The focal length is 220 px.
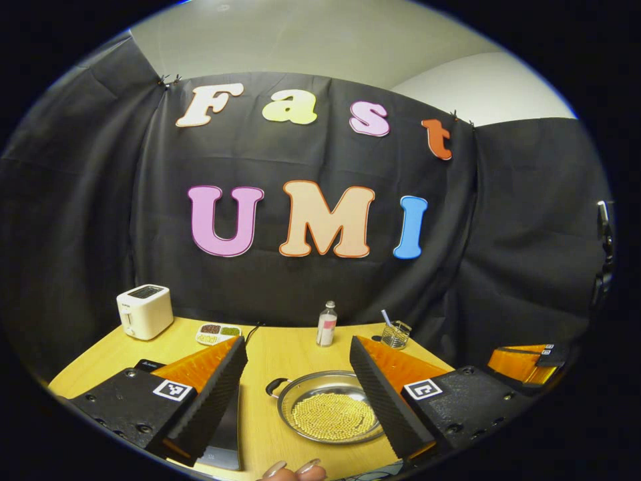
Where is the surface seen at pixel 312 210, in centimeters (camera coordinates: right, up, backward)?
(-2.6, 12.4, -75.7)

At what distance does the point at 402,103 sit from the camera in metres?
0.801

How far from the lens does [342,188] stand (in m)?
0.772

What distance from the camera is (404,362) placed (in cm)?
10.2

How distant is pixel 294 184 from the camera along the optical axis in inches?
29.14

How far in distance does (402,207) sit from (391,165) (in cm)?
20.2

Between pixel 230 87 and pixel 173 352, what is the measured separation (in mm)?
1190

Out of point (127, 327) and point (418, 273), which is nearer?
point (127, 327)

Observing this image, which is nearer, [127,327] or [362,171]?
[127,327]

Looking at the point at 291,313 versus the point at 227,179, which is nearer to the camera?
the point at 227,179

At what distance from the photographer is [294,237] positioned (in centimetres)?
75.6

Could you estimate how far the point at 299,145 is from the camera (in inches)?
28.99

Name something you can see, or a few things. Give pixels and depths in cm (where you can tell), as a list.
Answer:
- pot [331, 415]
- induction cooktop [224, 434]
- table [284, 347]: 61.7 cm

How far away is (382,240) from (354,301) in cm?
30.2

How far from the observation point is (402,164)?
81.2 cm

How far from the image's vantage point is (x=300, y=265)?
2.565 feet

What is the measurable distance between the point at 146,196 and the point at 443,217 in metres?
1.285

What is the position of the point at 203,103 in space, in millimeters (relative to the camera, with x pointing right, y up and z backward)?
(-489, 694, -643)
